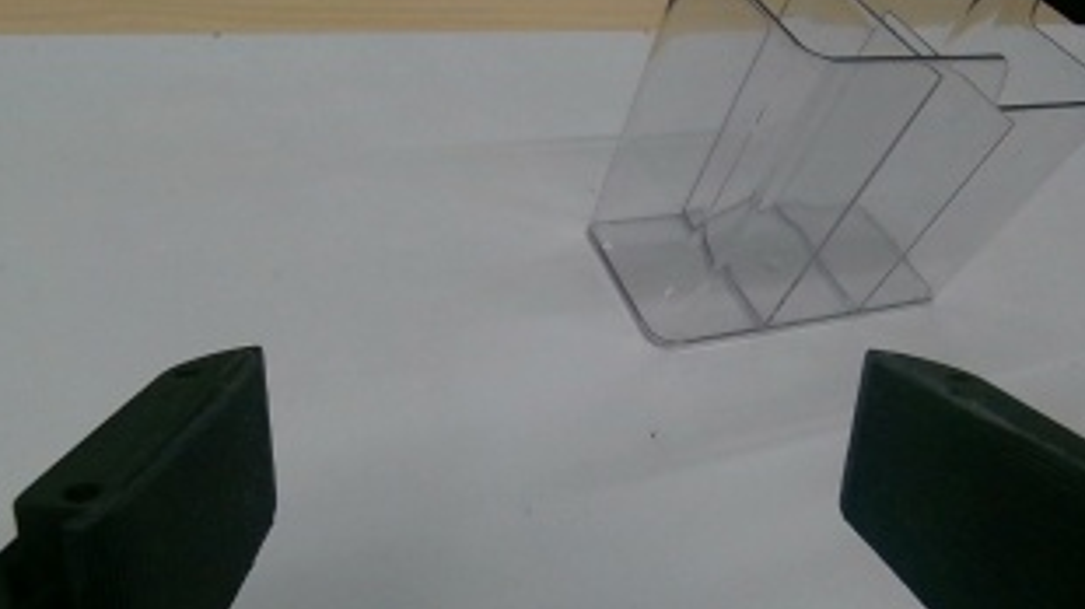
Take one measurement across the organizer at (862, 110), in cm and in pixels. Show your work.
Physical size ≈ 13.6 cm
Edges: (614, 155), (1065, 155)
Size in pixels = 1065 - 614 = 451 px
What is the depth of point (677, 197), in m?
0.230
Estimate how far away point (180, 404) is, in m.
0.084
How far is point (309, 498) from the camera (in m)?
0.191
